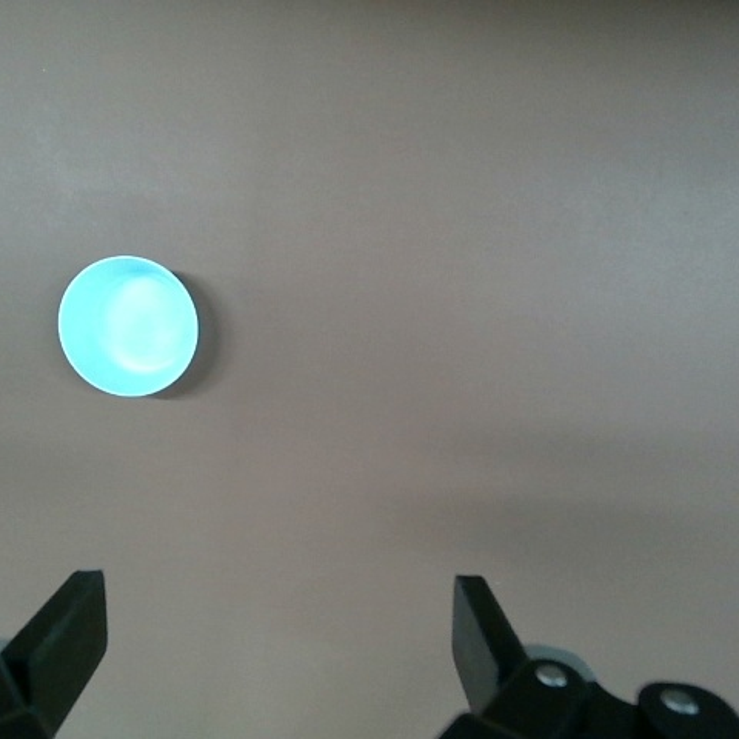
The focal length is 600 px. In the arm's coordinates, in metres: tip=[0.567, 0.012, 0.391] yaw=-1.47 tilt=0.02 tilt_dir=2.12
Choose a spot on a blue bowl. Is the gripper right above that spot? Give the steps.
Blue bowl: at (128, 327)
Where the gripper would land: (315, 383)
Error right in the picture ≈ -0.170 m
Error up in the picture ≈ 0.054 m
Picture right, in the arm's axes = (cos(yaw), sin(yaw)) = (cos(-1.47), sin(-1.47)) = (0.101, -0.995)
Picture up, in the arm's axes = (-sin(yaw), cos(yaw)) = (0.995, 0.101)
Move = error right · picture right + error up · picture up = -0.170 · (0.101, -0.995) + 0.054 · (0.995, 0.101) = (0.037, 0.175) m
Goal = tip + move = (0.567, 0.012) + (0.037, 0.175) = (0.604, 0.187) m
Length of the move = √(0.037² + 0.175²) = 0.179 m
Lined up (within 0.02 m)? 0.179 ≥ 0.02, so no
